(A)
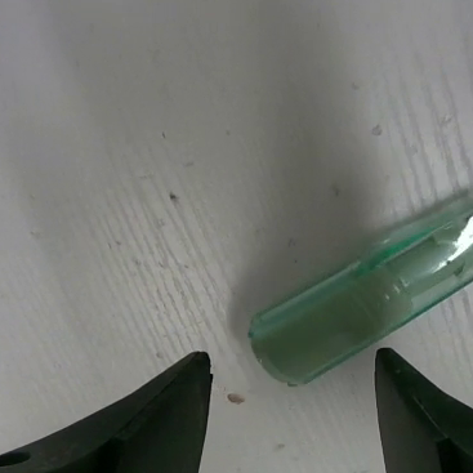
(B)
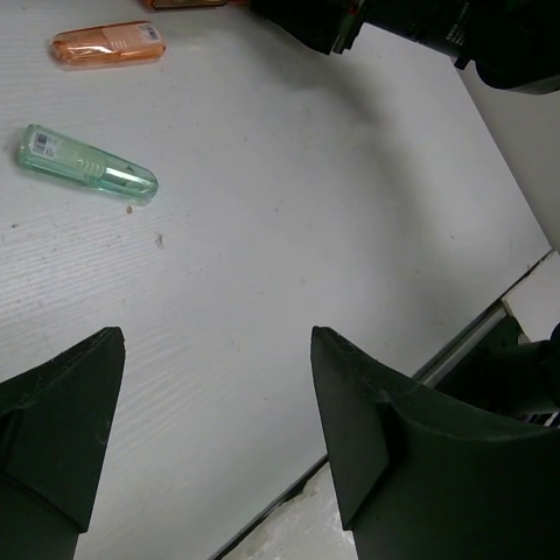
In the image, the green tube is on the left.
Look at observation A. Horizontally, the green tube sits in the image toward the right.
